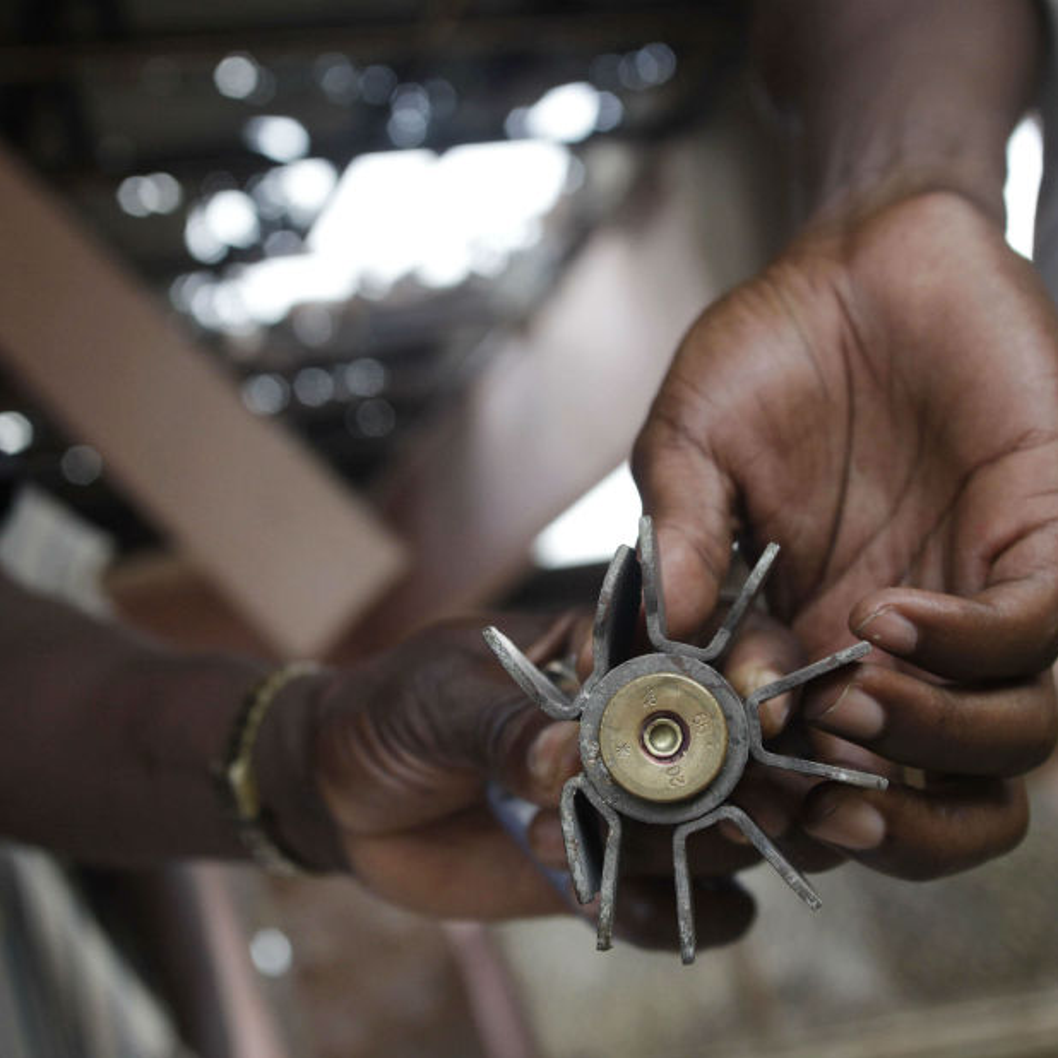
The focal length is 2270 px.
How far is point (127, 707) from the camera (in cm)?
53.3
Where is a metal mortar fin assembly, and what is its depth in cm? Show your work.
Pixel: (665, 731)
Opposite edges: (644, 516), (692, 961)
Apparent size = √((692 − 644)² + (961 − 516)²) = 448 px
True size ≈ 7.8 cm
Depth = focal length × true size / apparent size = 2270 × 7.8 / 448 = 39.5 cm
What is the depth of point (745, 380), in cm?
44.8
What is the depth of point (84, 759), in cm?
53.7
